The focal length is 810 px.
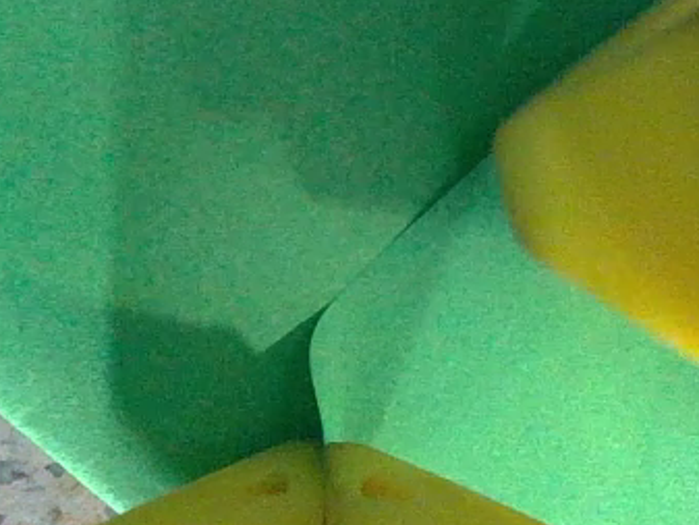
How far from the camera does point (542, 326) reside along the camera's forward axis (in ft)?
0.34

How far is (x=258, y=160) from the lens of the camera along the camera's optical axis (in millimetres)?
89

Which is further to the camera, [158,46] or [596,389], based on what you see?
[596,389]

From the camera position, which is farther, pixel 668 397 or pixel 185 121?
pixel 668 397

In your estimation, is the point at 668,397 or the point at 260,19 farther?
the point at 668,397

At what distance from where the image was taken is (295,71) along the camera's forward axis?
8.8cm

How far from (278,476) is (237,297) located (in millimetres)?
20

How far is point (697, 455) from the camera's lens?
0.371 ft

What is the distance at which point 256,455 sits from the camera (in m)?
0.09

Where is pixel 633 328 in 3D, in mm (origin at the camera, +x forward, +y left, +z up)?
(107, -37, -8)

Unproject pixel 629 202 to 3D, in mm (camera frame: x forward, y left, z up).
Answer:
(71, -24, 5)

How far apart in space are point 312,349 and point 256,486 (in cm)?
1.8

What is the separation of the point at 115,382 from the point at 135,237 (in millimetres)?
16

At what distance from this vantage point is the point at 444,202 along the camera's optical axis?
9.6cm

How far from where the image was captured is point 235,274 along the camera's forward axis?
90mm

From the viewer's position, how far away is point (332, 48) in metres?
0.09

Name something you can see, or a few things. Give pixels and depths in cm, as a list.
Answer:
- paper (171, 9): 8.3 cm

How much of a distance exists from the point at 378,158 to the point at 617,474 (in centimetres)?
5.3
